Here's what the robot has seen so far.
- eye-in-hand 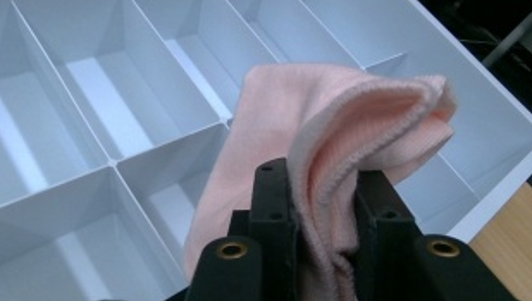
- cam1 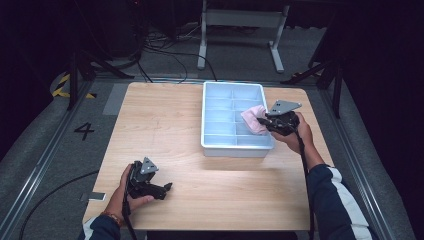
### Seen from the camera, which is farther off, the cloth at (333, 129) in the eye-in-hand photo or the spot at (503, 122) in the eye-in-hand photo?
The spot at (503, 122) in the eye-in-hand photo

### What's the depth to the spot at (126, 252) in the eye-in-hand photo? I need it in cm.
19.7cm

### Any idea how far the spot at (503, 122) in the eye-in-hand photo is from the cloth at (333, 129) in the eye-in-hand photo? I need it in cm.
22.6cm

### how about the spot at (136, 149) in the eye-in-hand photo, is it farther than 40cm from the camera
No

